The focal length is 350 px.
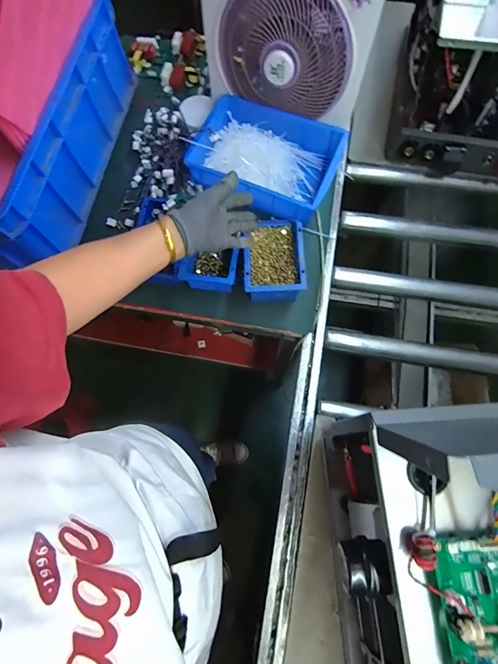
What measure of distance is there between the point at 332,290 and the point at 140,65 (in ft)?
2.63

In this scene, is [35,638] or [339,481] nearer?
[35,638]

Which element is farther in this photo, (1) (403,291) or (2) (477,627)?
(1) (403,291)

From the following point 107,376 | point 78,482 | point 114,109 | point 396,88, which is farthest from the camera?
point 107,376

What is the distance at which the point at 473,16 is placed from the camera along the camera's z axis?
0.60 m

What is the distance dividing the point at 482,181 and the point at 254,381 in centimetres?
94.2

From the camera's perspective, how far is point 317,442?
2.147 feet

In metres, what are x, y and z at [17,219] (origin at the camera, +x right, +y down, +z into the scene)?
(-0.382, -0.186, 0.572)

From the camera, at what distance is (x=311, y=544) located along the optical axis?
1.980ft

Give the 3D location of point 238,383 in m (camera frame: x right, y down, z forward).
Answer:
(-0.040, 0.205, 1.371)

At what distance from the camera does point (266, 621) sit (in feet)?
1.89

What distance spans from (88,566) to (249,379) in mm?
1162

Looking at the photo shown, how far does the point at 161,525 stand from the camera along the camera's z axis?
1.175 ft

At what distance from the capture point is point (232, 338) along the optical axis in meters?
1.10

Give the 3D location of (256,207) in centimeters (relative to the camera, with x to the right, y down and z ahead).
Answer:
(1.5, -26.2, 73.1)

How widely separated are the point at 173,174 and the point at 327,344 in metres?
0.50

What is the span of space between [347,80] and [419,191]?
104.4cm

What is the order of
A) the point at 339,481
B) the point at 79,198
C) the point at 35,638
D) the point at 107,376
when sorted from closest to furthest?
the point at 35,638, the point at 339,481, the point at 79,198, the point at 107,376

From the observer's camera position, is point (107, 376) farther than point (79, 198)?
Yes

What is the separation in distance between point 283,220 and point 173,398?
893 mm

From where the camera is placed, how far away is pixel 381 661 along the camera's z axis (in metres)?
0.44

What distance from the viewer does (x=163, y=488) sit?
40.4 centimetres

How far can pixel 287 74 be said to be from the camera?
0.68m
